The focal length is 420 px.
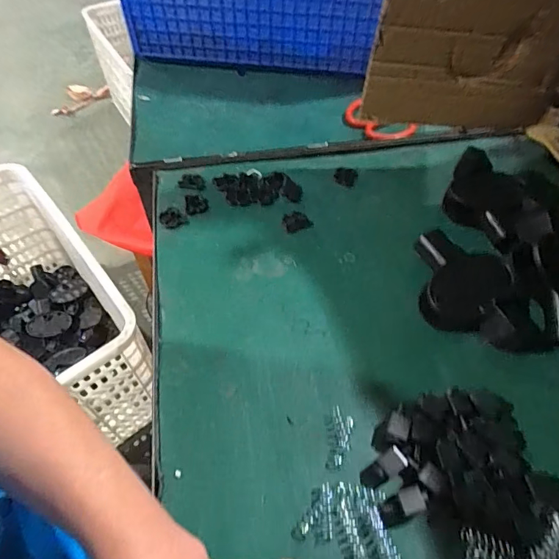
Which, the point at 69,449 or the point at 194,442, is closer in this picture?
the point at 69,449

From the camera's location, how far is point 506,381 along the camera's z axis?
0.39 m

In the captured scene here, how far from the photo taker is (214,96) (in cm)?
66.1

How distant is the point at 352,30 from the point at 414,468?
1.840 feet

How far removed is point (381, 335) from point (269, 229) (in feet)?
0.58

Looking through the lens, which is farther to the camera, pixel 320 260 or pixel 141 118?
pixel 141 118

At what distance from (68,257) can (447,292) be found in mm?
1082

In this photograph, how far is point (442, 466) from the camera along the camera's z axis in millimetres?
337

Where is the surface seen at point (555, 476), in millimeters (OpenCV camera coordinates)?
(220, 157, 337)

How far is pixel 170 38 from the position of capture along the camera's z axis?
2.098 feet

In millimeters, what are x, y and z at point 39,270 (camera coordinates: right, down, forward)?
(-647, -24, 1142)

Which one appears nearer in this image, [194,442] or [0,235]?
[194,442]

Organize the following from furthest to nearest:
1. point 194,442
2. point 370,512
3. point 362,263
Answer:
point 362,263 > point 194,442 > point 370,512

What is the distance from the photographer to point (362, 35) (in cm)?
59.5

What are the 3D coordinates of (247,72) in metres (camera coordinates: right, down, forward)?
(-0.051, -0.332, 0.679)

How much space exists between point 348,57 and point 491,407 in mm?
520

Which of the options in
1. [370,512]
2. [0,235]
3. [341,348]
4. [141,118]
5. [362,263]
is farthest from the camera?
[0,235]

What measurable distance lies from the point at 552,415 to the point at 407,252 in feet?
0.66

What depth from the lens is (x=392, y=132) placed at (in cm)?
57.2

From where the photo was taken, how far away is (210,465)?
35.6 cm

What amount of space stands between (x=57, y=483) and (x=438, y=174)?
493mm

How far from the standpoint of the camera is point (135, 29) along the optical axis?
63.3cm

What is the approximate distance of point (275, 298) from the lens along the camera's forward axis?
17.66 inches
